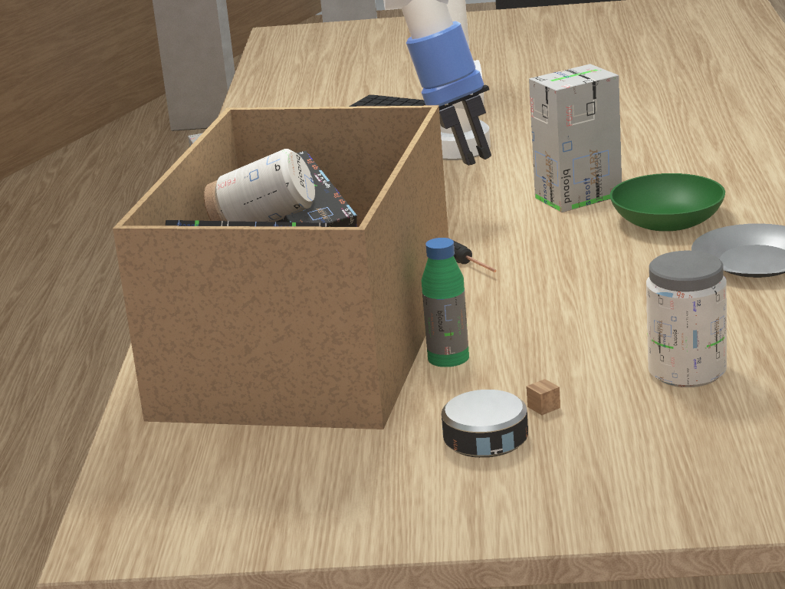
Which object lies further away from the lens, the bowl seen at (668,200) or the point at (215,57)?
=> point at (215,57)
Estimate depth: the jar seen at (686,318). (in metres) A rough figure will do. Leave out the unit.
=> 1.7
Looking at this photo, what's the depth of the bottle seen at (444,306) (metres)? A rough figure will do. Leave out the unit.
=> 1.8
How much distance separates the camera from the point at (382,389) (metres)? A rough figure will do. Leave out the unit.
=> 1.7
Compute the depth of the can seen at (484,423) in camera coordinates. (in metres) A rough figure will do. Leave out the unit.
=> 1.6
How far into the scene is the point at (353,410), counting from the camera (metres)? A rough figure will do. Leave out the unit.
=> 1.7
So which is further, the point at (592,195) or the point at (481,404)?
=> point at (592,195)
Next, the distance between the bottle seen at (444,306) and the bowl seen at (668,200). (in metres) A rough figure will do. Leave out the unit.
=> 0.5
